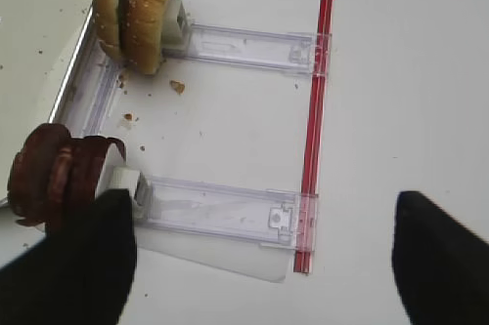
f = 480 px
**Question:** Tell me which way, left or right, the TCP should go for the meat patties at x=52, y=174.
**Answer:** Compared with the jaws, the meat patties at x=52, y=174 is off to the left.

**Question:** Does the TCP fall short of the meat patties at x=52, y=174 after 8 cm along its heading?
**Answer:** Yes

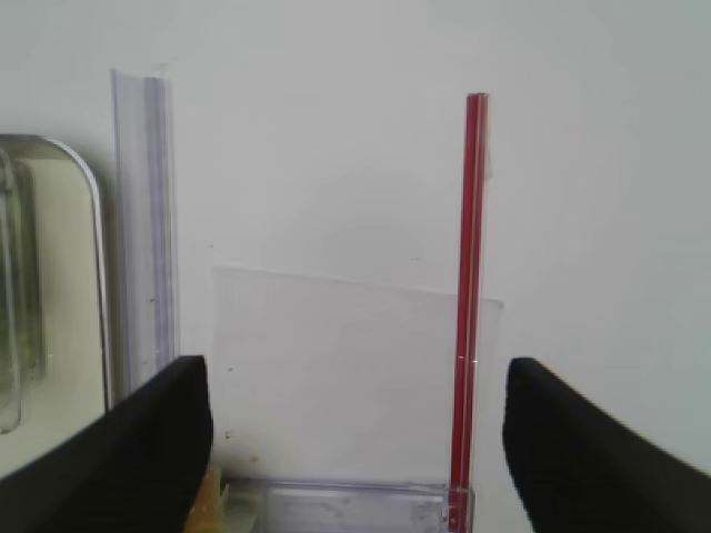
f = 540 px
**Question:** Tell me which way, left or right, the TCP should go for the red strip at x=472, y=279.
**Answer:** Compared with the jaws, the red strip at x=472, y=279 is off to the right.

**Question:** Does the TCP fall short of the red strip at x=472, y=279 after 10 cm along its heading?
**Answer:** Yes

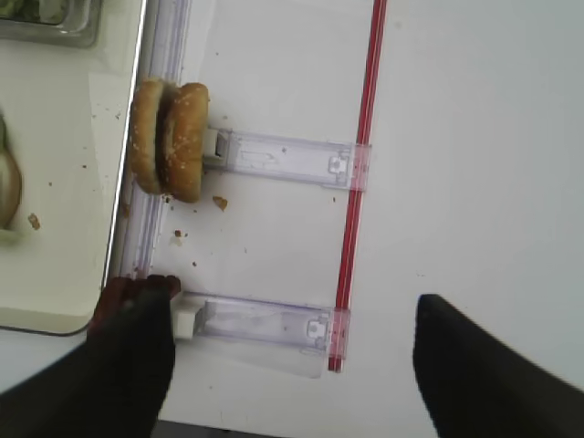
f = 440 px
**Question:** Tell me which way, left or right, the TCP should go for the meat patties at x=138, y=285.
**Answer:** Compared with the jaws, the meat patties at x=138, y=285 is off to the left.

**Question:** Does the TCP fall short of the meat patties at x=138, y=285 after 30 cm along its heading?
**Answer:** No

